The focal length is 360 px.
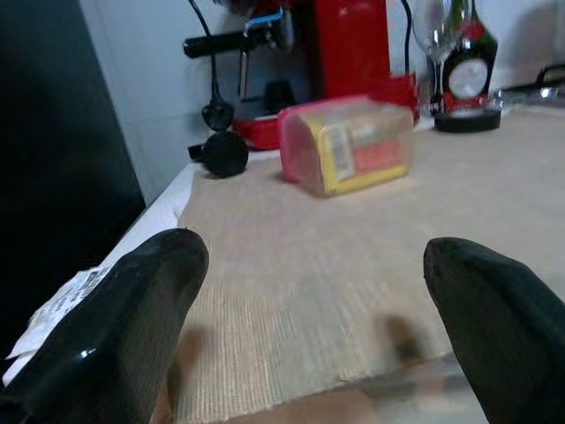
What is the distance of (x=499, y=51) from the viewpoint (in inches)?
24.78

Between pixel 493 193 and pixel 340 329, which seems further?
pixel 493 193

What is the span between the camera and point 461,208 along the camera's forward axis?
0.217 meters

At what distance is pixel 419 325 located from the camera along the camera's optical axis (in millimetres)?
132

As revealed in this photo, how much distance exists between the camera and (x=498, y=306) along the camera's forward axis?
6.7 centimetres

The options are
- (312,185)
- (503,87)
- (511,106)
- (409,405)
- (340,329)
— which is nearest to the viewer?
(340,329)

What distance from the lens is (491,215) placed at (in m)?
0.201

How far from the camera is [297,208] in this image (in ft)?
0.842

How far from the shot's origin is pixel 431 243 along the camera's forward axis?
0.322 feet

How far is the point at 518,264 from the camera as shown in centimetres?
7.2

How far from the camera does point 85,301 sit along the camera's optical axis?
0.213ft

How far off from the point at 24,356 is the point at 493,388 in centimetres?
16.7

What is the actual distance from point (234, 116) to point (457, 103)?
321 millimetres

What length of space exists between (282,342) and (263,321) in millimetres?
15

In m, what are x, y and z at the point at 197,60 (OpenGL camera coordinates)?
(-0.150, 0.261, -0.615)

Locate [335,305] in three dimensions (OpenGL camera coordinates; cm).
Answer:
(2.1, -3.9, -15.0)

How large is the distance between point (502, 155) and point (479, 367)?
0.907 ft

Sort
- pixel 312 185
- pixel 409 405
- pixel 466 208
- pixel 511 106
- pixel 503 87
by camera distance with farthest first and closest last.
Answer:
pixel 503 87
pixel 511 106
pixel 312 185
pixel 466 208
pixel 409 405

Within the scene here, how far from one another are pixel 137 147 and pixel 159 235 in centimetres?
63.9

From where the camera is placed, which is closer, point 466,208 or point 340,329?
point 340,329

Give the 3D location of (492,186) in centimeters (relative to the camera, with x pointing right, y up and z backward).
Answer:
(14.0, 1.7, -23.9)

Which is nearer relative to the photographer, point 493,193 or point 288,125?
point 493,193

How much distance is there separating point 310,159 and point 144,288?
0.716ft
